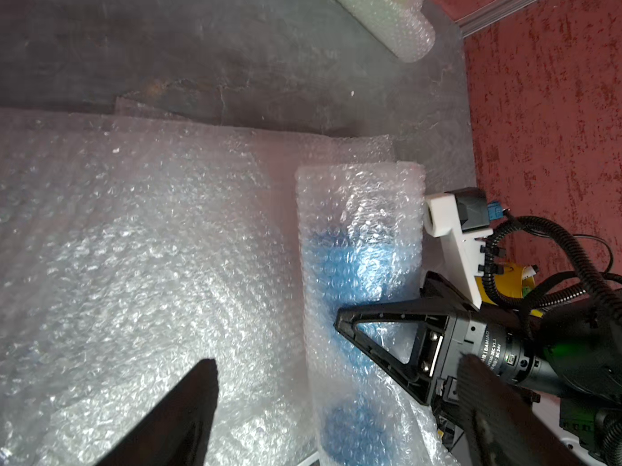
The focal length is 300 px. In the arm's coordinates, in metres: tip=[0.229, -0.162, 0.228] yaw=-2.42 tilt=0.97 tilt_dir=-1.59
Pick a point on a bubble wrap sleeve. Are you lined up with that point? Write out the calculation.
Bubble wrap sleeve: at (357, 213)
Where the gripper would land, going straight down: (158, 306)
Error right in the image ~ 0.081 m
Error up in the image ~ 0.062 m
Image right, in the arm's axes = (cos(yaw), sin(yaw)) = (cos(-2.42), sin(-2.42)) = (-0.751, -0.661)
Image up, in the arm's axes = (-sin(yaw), cos(yaw)) = (0.661, -0.751)
Move = error right * image right + error up * image up = 0.081 * (-0.751, -0.661) + 0.062 * (0.661, -0.751) = (-0.020, -0.100) m
New position = tip + move = (0.229, -0.162) + (-0.020, -0.100) = (0.209, -0.262) m
Distance to move = sqrt((-0.020)**2 + (-0.100)**2) = 0.102 m
Lined up (within 0.02 m)? 0.102 >= 0.02, so no
